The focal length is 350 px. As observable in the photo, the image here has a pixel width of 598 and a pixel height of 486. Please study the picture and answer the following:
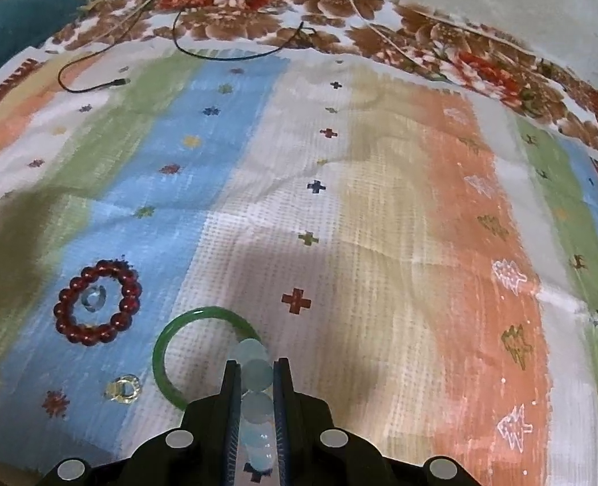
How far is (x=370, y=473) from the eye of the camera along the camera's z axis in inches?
2.27

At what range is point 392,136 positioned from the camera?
394 millimetres

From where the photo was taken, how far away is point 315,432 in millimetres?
73

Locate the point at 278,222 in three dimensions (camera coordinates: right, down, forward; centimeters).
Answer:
(-1.6, -1.7, 28.7)

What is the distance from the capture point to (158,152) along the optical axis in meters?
0.340

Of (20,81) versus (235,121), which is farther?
(20,81)

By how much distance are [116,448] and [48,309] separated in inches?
4.85

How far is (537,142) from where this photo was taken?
0.478 meters

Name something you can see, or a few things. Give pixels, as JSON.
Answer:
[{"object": "pale blue bead bracelet", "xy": [255, 372]}]

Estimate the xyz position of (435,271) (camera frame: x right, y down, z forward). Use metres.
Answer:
(0.112, 0.021, 0.273)

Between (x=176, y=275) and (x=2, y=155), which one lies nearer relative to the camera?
(x=176, y=275)

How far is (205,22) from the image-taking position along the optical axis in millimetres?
605

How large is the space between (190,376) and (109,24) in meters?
0.809

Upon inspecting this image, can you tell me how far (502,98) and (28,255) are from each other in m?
0.757

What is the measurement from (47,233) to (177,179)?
13.3 centimetres

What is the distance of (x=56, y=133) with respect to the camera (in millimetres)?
360

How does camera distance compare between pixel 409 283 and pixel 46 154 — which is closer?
pixel 409 283

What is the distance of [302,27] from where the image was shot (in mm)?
604
